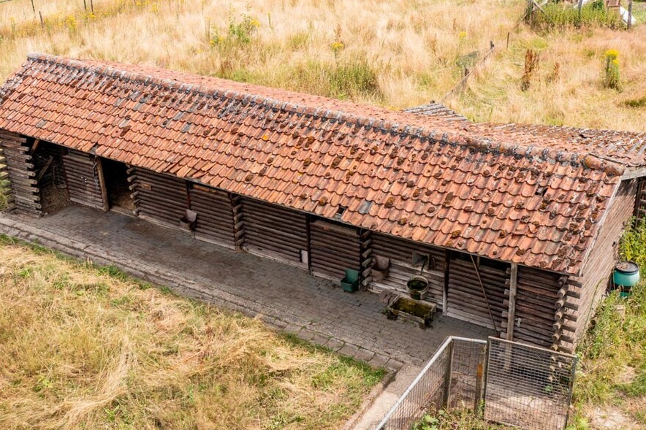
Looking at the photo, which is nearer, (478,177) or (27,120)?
(478,177)

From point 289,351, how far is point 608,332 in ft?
16.7

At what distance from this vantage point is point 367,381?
1000 centimetres

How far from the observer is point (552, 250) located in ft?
29.6

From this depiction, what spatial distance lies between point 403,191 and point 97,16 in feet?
78.3

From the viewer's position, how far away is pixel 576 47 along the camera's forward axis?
24.0 metres

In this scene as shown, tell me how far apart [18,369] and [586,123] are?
14.8 m

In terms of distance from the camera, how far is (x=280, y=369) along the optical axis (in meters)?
10.1

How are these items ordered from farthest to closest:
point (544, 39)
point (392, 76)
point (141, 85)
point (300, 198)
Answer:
point (544, 39) > point (392, 76) > point (141, 85) > point (300, 198)

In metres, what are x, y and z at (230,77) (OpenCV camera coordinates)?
(-3.06, -4.60, 22.55)

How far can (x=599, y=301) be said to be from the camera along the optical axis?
36.4ft

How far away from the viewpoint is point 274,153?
12104 mm

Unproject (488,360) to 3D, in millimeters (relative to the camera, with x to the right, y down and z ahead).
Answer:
(2330, 2046, 9257)

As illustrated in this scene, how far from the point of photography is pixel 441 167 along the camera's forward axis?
10.8 metres

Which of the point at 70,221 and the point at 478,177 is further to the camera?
the point at 70,221

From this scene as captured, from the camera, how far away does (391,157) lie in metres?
11.3

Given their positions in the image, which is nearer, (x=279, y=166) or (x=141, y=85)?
(x=279, y=166)

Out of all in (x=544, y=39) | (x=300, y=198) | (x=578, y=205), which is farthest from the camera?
(x=544, y=39)

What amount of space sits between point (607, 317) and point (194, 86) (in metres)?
9.11

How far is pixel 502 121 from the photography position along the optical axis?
18.5m

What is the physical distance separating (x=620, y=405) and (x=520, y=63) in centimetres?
1670

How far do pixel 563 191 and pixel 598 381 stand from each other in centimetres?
284

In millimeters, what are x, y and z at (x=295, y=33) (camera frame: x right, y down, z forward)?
(-1008, -6788, 25268)
